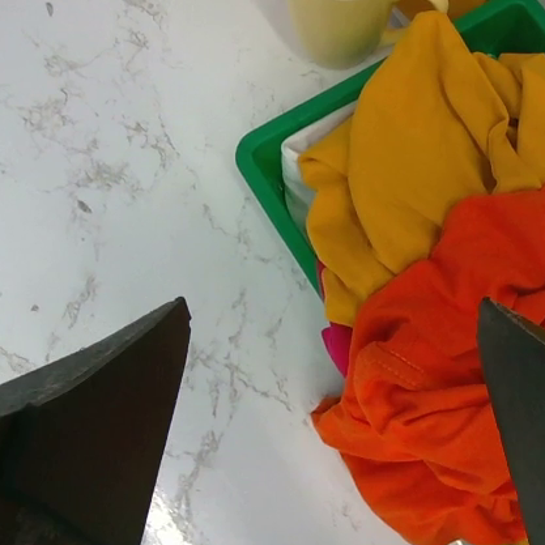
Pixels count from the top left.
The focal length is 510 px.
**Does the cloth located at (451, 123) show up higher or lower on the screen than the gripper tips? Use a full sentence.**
In the image, the cloth located at (451, 123) appears higher than the gripper tips.

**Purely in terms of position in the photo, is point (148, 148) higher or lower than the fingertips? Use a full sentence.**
Point (148, 148) is higher in the photo.

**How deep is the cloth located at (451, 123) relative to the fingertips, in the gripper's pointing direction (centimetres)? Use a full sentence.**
Depth-wise, along the approach, the cloth located at (451, 123) lies in front of the fingers by 17.8 centimetres.

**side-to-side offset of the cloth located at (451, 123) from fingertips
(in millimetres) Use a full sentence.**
With respect to the gripper tips, the lateral displacement of the cloth located at (451, 123) is 74 millimetres to the right.

